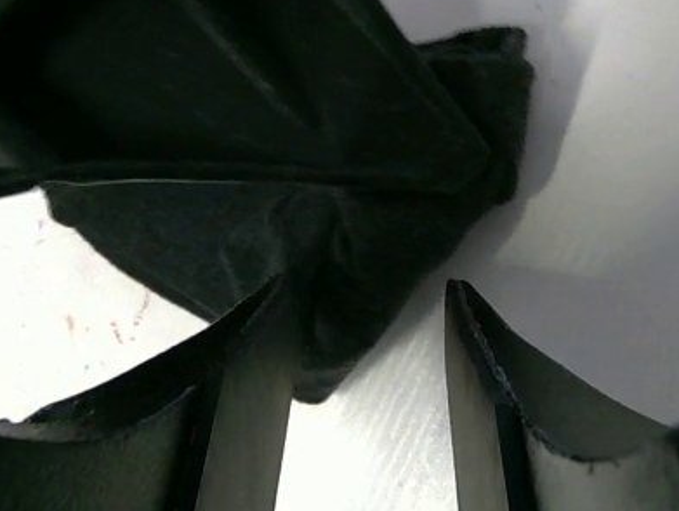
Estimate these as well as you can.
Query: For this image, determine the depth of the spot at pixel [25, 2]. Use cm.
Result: 10.1 cm
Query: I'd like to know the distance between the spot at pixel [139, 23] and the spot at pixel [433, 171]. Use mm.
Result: 59 mm
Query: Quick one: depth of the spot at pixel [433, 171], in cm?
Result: 13.3 cm
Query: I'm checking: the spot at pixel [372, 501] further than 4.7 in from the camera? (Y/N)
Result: Y
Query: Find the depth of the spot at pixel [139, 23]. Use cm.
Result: 11.1 cm
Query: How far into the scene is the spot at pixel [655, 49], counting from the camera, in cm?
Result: 13.7 cm
